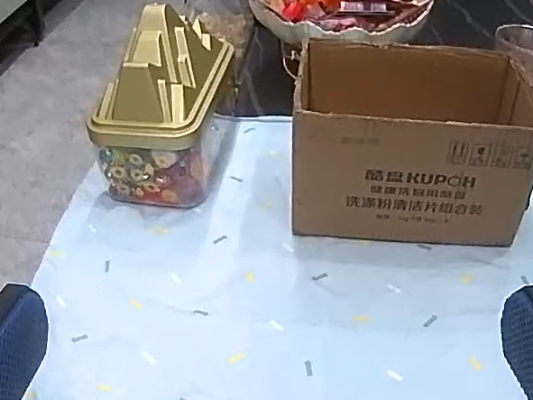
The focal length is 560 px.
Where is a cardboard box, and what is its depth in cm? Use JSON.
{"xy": [408, 143], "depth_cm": 47.3}
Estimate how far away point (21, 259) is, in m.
1.07
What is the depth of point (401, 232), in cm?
53.8
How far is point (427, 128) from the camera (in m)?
0.46
